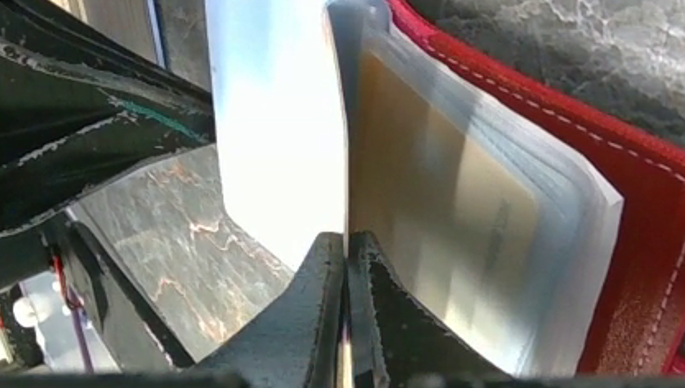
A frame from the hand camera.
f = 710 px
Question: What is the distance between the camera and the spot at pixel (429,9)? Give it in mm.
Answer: 141

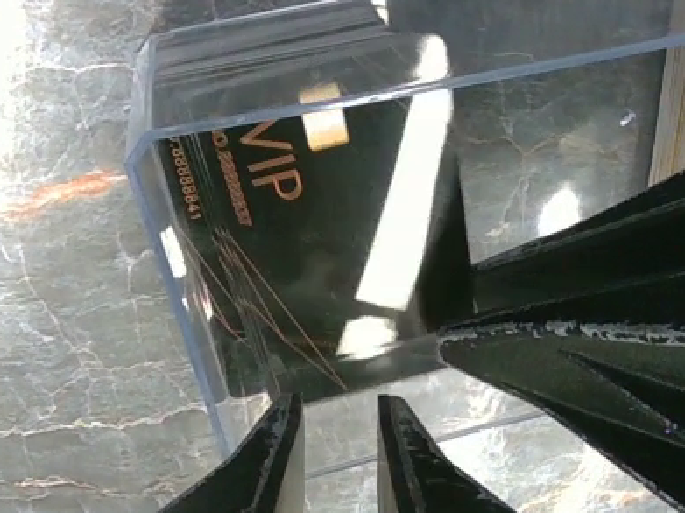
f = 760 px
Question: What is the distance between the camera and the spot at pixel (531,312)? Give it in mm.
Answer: 159

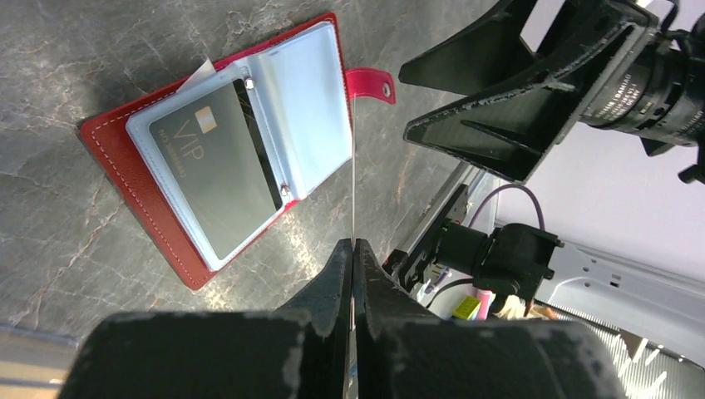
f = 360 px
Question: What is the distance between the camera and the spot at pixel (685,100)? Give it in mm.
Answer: 217

